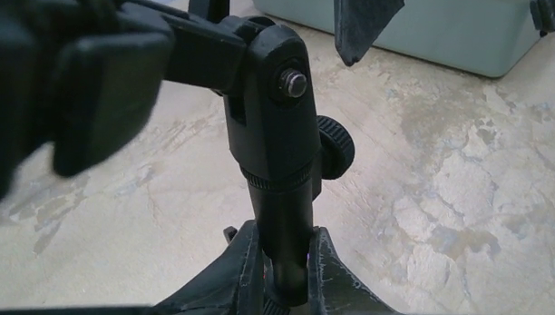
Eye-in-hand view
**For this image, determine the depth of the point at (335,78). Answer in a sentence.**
Seen from the camera, the point at (335,78) lies at a depth of 458 mm.

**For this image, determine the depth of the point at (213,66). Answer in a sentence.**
Seen from the camera, the point at (213,66) lies at a depth of 87 mm.

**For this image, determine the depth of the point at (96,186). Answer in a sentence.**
Seen from the camera, the point at (96,186) lies at a depth of 388 mm.

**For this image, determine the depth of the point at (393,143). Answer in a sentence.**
Seen from the camera, the point at (393,143) lies at a depth of 358 mm.

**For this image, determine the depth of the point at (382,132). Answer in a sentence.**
Seen from the camera, the point at (382,132) lies at a depth of 374 mm.

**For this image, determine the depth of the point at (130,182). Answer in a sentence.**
Seen from the camera, the point at (130,182) lies at a depth of 384 mm.

